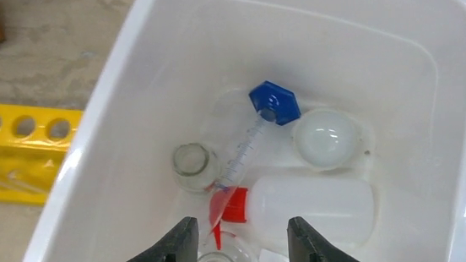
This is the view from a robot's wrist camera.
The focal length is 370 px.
Query: When the white bin seen at (x=377, y=45) is dragged toward the photo's centre, which side of it trails, right or left?
Result: Right.
Query: If I nudge the white squeeze bottle seen at (x=330, y=200) horizontally to decrease its separation from the gripper, does it move right or left?
Result: Left.
